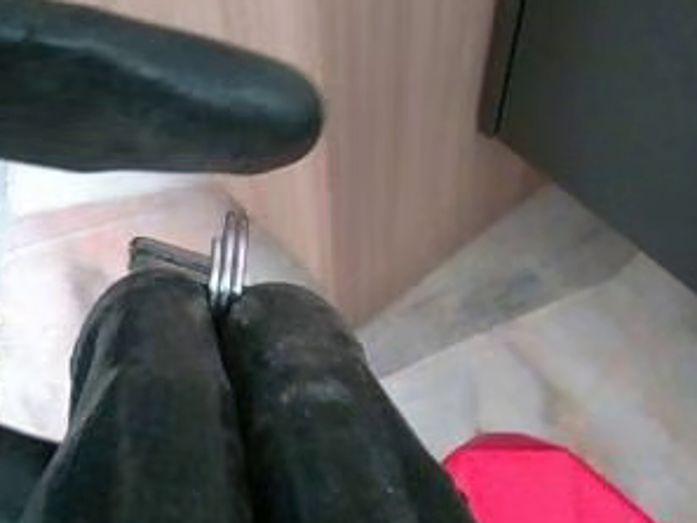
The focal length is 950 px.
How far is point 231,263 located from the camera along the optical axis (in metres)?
0.113

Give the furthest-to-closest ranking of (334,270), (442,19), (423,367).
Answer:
(423,367)
(334,270)
(442,19)

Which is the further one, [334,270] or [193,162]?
[334,270]

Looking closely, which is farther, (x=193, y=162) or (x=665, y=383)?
(x=665, y=383)

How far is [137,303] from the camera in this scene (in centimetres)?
8.7

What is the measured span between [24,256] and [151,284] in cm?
101.5

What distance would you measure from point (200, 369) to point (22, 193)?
3.565 feet

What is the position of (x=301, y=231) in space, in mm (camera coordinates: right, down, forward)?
(-44, -27, 864)

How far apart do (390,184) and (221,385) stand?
712 millimetres

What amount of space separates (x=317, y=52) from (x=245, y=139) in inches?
19.02

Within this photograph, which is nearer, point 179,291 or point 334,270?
point 179,291

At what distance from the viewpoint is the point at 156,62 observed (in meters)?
0.141

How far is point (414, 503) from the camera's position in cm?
6.3

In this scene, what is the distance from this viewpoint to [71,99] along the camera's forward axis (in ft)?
0.467

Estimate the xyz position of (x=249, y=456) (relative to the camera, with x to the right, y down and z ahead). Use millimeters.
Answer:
(-7, 14, 68)

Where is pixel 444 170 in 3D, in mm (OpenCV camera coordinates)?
(77, -76, 821)

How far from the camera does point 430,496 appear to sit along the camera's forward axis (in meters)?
0.065

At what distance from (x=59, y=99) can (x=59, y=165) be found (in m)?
0.015

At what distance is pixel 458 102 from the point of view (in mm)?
758

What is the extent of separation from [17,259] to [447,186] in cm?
50.4

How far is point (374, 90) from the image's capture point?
2.201ft

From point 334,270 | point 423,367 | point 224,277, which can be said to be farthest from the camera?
point 423,367

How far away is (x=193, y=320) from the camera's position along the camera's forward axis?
0.275 ft
